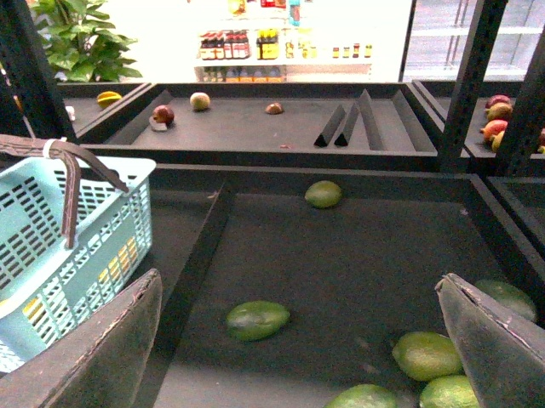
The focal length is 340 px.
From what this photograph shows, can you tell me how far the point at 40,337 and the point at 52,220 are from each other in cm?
38.6

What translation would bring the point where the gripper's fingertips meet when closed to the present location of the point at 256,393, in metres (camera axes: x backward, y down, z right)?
(-0.365, 0.234, -0.030)

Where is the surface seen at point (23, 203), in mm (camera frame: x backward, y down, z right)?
(-672, -9, -499)

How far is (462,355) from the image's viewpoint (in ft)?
0.30

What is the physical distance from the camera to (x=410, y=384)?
0.46 meters

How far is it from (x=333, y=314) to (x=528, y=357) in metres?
0.52

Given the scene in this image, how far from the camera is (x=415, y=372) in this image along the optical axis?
435mm

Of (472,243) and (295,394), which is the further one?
(472,243)

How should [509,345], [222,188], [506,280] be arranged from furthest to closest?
[222,188] > [506,280] > [509,345]

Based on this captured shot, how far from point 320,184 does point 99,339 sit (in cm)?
77.8

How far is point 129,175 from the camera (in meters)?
0.63

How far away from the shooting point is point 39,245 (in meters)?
0.71

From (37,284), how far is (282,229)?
48.6 centimetres

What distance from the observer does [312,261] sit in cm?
68.5

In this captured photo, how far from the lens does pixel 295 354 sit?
1.677ft

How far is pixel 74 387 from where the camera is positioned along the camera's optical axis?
0.06m

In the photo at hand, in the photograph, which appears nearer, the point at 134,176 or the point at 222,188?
the point at 134,176

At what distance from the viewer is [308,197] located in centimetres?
83.7

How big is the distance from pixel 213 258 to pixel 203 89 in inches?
44.06

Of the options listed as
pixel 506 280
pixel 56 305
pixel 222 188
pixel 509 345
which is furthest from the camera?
pixel 222 188

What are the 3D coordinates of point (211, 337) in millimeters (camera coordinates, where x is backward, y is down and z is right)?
(-540, 208, -98)

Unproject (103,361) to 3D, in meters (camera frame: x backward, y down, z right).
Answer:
(-0.071, 0.032, -0.036)

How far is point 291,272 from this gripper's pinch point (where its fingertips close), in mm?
570

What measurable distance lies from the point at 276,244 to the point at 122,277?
0.31 m

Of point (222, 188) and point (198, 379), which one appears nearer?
point (198, 379)

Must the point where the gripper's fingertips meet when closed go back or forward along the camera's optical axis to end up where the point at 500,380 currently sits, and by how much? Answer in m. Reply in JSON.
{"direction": "back", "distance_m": 0.023}

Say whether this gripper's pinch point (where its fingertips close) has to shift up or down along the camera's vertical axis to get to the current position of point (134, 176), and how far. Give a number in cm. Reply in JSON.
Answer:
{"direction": "up", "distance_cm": 8.2}
